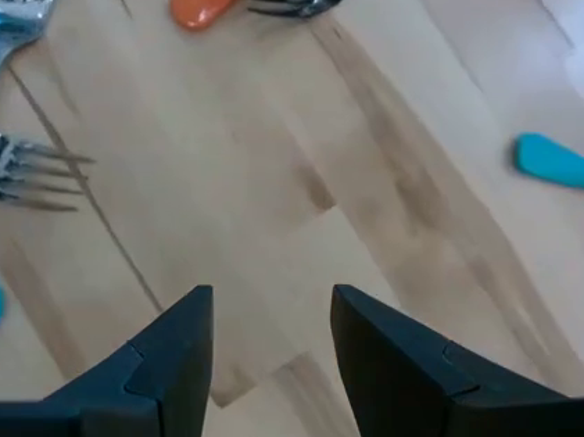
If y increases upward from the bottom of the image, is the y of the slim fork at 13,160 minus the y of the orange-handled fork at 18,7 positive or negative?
negative
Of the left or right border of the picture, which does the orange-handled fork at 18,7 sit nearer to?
left
